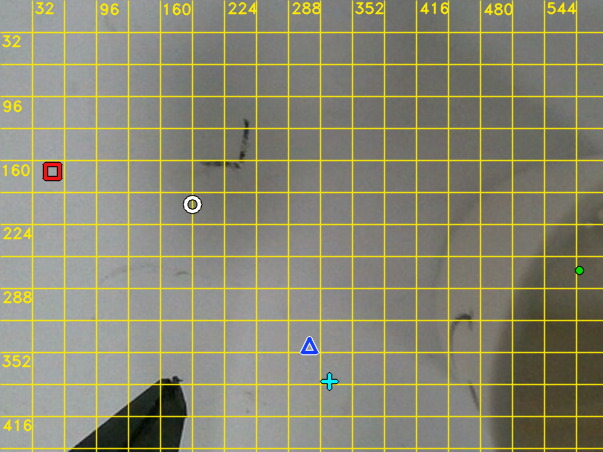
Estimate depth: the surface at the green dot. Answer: around 177 mm
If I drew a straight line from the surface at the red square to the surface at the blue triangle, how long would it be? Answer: around 96 mm
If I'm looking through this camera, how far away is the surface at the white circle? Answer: around 187 mm
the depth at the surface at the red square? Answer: around 189 mm
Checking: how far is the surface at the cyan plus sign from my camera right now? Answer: around 187 mm
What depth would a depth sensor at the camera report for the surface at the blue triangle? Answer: around 187 mm
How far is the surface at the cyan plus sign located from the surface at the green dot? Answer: around 87 mm
